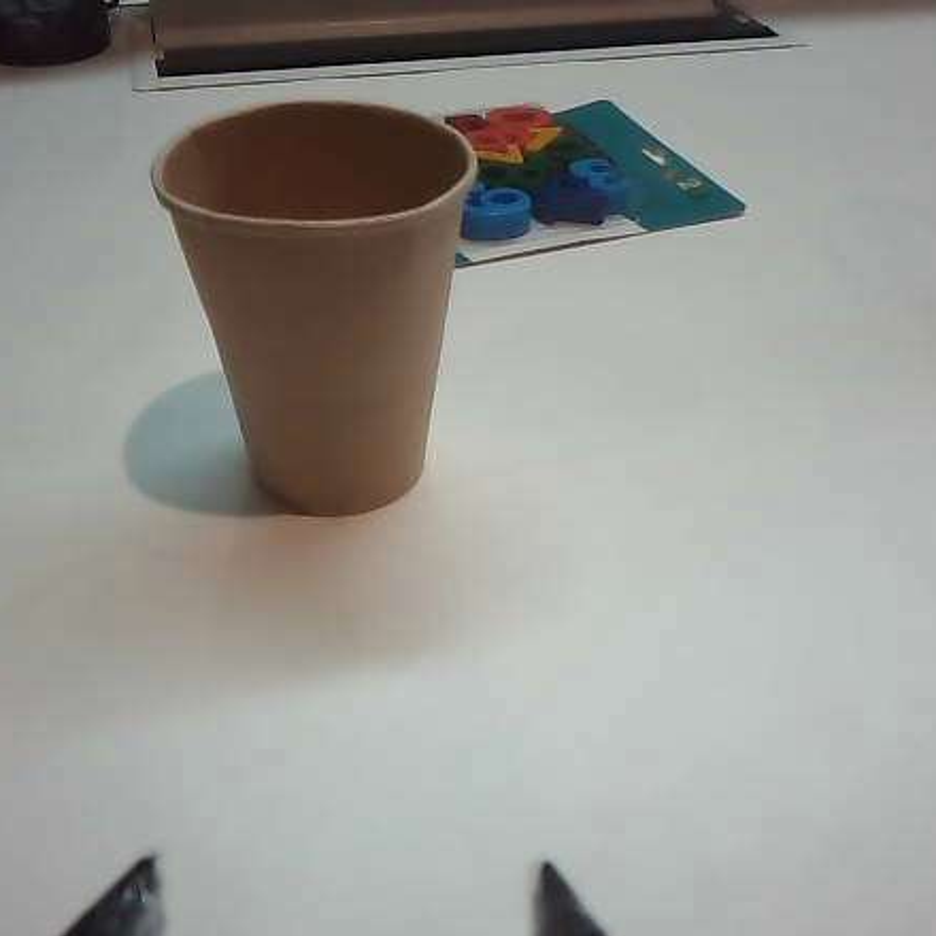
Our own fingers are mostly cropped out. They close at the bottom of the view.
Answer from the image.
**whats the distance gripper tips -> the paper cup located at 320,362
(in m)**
0.159

